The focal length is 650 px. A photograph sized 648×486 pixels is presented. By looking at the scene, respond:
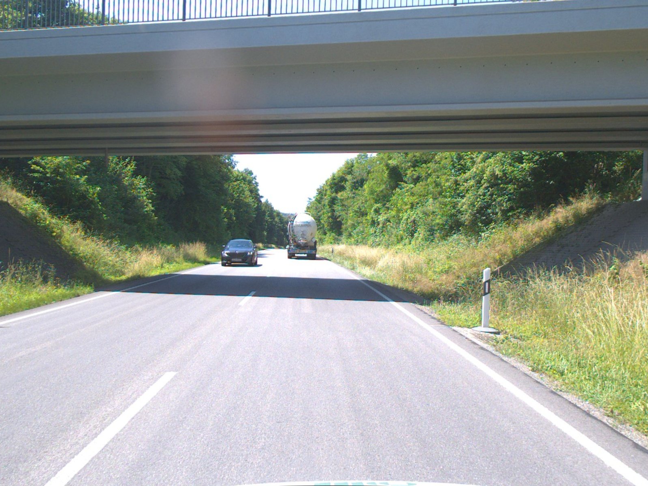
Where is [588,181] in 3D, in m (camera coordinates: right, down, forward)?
(11.99, -2.66, 29.50)

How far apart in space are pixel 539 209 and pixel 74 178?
22.9 metres

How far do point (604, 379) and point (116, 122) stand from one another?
1709 cm

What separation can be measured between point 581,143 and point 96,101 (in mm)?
16691

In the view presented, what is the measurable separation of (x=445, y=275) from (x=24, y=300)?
55.2 feet

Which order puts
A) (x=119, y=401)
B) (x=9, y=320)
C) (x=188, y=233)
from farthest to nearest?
(x=188, y=233) > (x=9, y=320) > (x=119, y=401)

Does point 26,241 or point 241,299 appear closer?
point 241,299

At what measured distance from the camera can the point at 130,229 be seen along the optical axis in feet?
137

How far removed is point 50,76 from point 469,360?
1751 centimetres

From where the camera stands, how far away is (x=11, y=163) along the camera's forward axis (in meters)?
33.2

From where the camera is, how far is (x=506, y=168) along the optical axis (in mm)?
28943

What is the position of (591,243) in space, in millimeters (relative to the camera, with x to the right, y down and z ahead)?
(8603, 14, 20968)

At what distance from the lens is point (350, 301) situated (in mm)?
16672

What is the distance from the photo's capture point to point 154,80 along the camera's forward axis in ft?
65.9

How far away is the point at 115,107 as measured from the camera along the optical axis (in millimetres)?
20316

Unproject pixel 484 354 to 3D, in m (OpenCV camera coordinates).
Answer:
(2.22, 1.46, 9.03)

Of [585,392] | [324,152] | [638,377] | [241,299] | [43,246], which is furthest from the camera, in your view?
[43,246]

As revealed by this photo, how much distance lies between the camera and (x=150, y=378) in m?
7.23

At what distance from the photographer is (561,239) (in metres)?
23.9

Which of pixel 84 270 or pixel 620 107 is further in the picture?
pixel 84 270

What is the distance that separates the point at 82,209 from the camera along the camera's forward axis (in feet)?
111

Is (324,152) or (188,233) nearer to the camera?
(324,152)

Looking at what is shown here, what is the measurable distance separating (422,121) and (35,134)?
13.5 m
